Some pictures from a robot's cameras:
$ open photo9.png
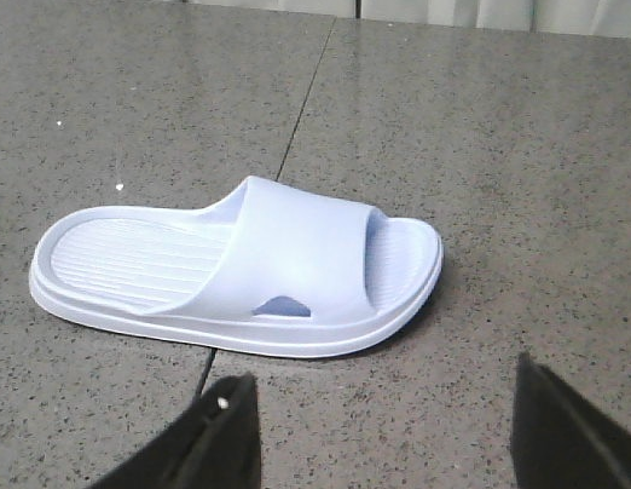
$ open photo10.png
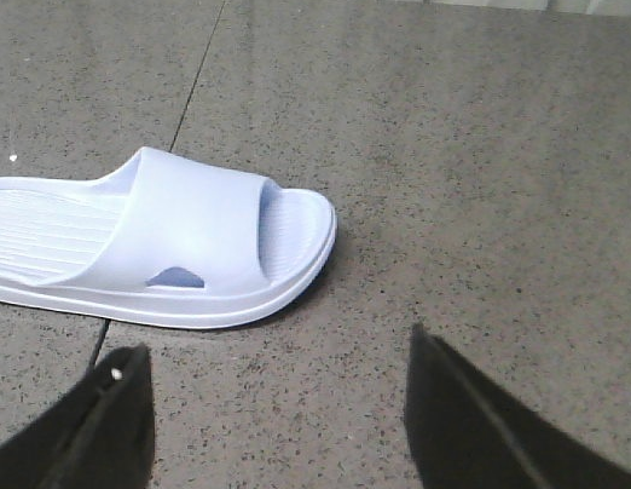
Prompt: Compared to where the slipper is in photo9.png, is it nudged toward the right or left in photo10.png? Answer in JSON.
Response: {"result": "left"}

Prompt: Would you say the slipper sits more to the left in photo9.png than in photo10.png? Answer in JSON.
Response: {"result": "no"}

